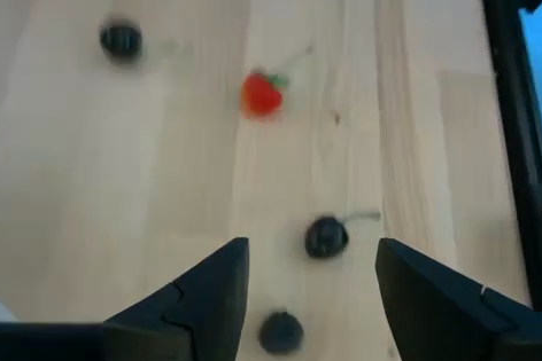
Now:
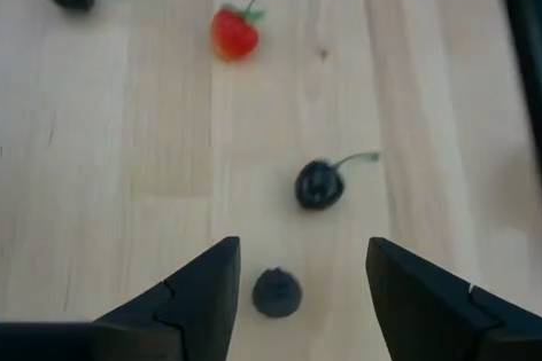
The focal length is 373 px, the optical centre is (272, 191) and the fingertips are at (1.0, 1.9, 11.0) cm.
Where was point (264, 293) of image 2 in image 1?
[270, 333]
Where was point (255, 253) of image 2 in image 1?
[263, 296]
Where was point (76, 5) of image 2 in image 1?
[123, 54]
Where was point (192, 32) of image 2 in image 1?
[223, 89]
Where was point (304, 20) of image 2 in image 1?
[323, 87]
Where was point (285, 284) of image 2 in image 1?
[289, 326]
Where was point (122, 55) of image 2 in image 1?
[160, 104]
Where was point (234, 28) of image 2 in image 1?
[263, 88]
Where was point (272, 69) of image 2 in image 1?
[291, 128]
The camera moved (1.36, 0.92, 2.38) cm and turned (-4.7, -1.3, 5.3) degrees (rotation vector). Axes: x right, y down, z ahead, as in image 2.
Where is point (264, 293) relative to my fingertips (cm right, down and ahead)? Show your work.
Same point in image 1: (270, 333)
Lens distortion: small
Corrected for the turn = (270, 333) rotated by (4.7, 1.3, -5.3) degrees = (290, 298)
Parallax in x = 290 - 264 = 26 px
Pixels from centre = 290 - 272 = 18 px
Depth = (focal length · move right - pixels from centre · move ahead) / parallax = (373 · 1.36 - 18 · 2.38) / 26 = (507.28 - 42.84) / 26 = 464.44 / 26 = 17.9 cm
Right of the camera = (x - centre x) · depth / focal length = (264 - 272) · 17.9 / 373 = -0.4 cm
Down from the camera = (y - centre y) · depth / focal length = (293 - 191) · 17.9 / 373 = 4.9 cm
From the fingertips = (right, down, depth) - fingertips = (-0.4, 4.9, 17.9) - (1.0, 1.9, 11.0) = (-1.4, 3.0, 6.9) cm
Between the fingers? no
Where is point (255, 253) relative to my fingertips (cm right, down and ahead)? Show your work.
Same point in image 1: (263, 296)
Lens distortion: small
Corrected for the turn = (263, 296) rotated by (4.7, 1.3, -5.3) degrees = (280, 264)
Parallax in x = 280 - 255 = 25 px
Pixels from centre = 280 - 272 = 8 px
Depth = (focal length · move right - pixels from centre · move ahead) / parallax = (373 · 1.36 - 8 · 2.38) / 25 = (507.28 - 19.04) / 25 = 488.24 / 25 = 19.5 cm
Right of the camera = (x - centre x) · depth / focal length = (255 - 272) · 19.5 / 373 = -0.9 cm
Down from the camera = (y - centre y) · depth / focal length = (253 - 191) · 19.5 / 373 = 3.2 cm
From the fingertips = (right, down, depth) - fingertips = (-0.9, 3.2, 19.5) - (1.0, 1.9, 11.0) = (-1.9, 1.3, 8.5) cm
Between the fingers? no
